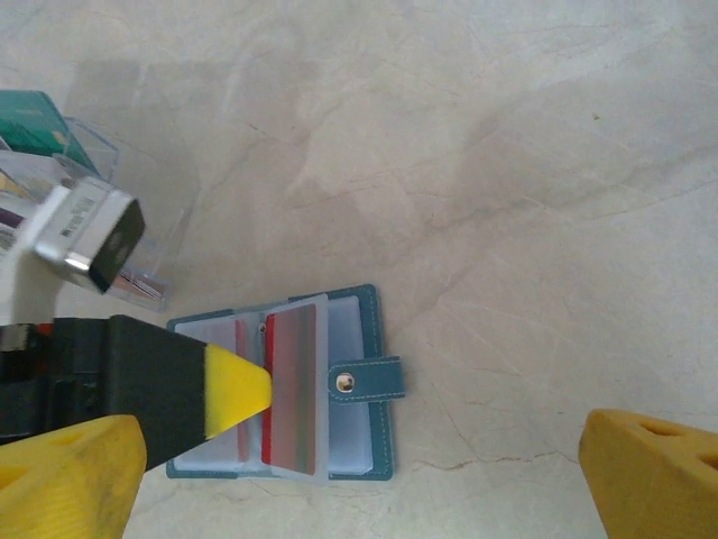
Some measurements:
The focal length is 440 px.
[request] What is the depth separation between point column 542, row 146 and point column 203, row 512, the farther of the two? Use a full sentence.
[reply] The additional distance from the camera to point column 203, row 512, beyond point column 542, row 146, is 47 mm.
[request] Which object, point column 193, row 18 or point column 371, row 215, has more distance to the camera? Use a full sentence.
[reply] Looking at point column 193, row 18 and point column 371, row 215, the one further back is point column 193, row 18.
[request] Which lies at a shorter distance from the camera: point column 73, row 91 or point column 598, row 35? Use a full sentence.
[reply] Of the two, point column 73, row 91 and point column 598, row 35, the one nearest the camera is point column 598, row 35.
[request] What distance is there between point column 34, row 225 and point column 542, row 146? Use a full sentence.
[reply] The 3D distance between point column 34, row 225 and point column 542, row 146 comes to 239 mm.
[request] Depth to point column 34, row 225, please. Use a full sentence.
[reply] From the lens, point column 34, row 225 is about 180 mm away.
[request] So how far is point column 371, row 215 from point column 598, row 35? Use a full sentence.
[reply] The estimated distance from point column 598, row 35 to point column 371, row 215 is 151 mm.
